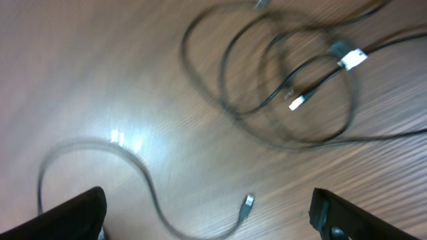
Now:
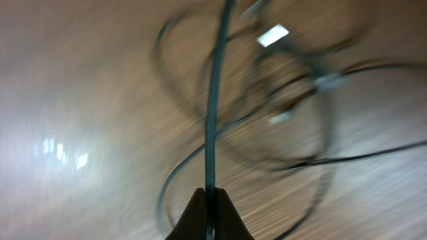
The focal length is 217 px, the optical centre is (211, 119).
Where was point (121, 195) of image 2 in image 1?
[168, 172]
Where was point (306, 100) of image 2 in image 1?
[329, 80]
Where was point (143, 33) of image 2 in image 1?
[169, 38]
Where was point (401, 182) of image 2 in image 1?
out of view
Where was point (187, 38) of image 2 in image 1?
[206, 36]
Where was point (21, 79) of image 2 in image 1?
[91, 87]
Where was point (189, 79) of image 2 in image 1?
[212, 73]
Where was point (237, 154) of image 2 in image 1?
[262, 137]
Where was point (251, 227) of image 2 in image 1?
[281, 203]
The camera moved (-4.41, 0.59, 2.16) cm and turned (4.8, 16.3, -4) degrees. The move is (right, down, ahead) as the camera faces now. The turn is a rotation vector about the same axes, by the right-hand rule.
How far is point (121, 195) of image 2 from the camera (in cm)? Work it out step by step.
Match in image 1: (168, 172)
Lens distortion: small
With the camera's turn undone = (168, 172) rotated by (-4.8, -16.3, 4) degrees = (91, 193)
Shift in x = 91 − 121 = -30 px
Pixels from centre = 91 − 211 = -120 px
Depth = (focal length × move right − pixels from centre × move ahead) / shift = (217 × (-4.41) − (-120) × 2.16) / (-30) = (-956.97 − (-259.2)) / (-30) = -697.77 / (-30) = 23.3 cm
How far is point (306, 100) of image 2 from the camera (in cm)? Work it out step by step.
Match in image 1: (329, 80)
Lens distortion: small
With the camera's turn undone = (329, 80) rotated by (-4.8, -16.3, 4) degrees = (259, 107)
Shift in x = 259 − 306 = -47 px
Pixels from centre = 259 − 211 = 48 px
Depth = (focal length × move right − pixels from centre × move ahead) / shift = (217 × (-4.41) − 48 × 2.16) / (-47) = (-956.97 − 103.68) / (-47) = -1060.65 / (-47) = 22.6 cm
